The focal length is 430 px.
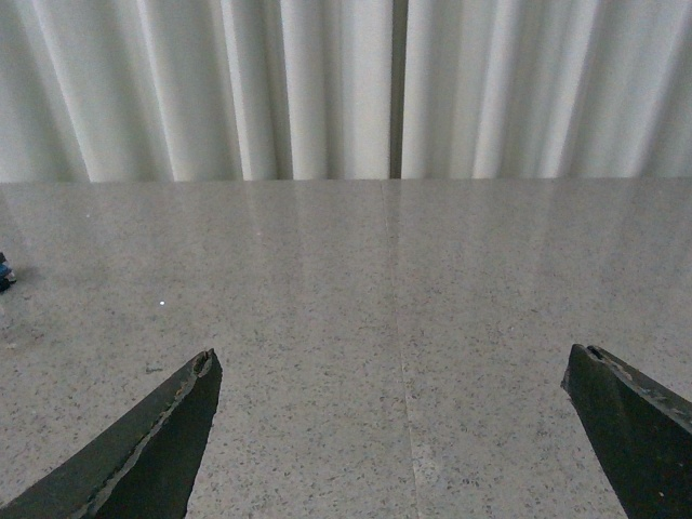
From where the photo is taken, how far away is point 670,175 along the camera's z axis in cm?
71.0

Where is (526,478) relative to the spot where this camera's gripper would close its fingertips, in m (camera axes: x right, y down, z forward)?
(0.095, 0.101, 0.145)

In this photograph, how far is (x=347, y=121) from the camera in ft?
2.23

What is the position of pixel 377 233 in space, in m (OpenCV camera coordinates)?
(0.038, -0.038, 0.524)

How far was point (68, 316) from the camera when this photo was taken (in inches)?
15.12

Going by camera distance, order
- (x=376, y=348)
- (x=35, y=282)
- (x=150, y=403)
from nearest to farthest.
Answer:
(x=150, y=403)
(x=376, y=348)
(x=35, y=282)

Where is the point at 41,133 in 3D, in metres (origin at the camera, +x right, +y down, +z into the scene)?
(-0.503, -0.217, 0.704)

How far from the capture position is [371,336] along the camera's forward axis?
0.36m

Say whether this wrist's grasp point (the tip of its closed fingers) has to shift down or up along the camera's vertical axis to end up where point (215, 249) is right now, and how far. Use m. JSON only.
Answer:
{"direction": "up", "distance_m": 0.040}

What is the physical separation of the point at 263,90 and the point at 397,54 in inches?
8.26

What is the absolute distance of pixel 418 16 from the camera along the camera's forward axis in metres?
0.59

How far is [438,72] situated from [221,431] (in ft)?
1.88

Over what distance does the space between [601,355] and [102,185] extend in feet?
2.47

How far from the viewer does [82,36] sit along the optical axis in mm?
620

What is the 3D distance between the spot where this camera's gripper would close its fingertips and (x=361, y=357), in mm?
239

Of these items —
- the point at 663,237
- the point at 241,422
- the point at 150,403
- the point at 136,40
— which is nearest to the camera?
the point at 150,403

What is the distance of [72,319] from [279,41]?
1.557ft

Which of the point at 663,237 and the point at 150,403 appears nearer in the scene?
the point at 150,403

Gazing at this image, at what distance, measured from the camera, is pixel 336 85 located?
2.149 ft

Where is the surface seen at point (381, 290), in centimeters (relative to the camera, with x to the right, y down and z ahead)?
(3.3, 2.5, 41.5)

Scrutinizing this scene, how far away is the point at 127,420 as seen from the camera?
74 millimetres

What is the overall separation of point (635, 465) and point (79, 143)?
0.81 m

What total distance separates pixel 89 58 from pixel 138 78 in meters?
0.07

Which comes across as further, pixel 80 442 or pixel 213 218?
pixel 213 218

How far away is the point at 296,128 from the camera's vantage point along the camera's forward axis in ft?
2.21

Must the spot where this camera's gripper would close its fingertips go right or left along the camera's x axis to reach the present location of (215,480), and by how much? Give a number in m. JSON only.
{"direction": "left", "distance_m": 0.083}

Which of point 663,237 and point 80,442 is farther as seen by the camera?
point 663,237
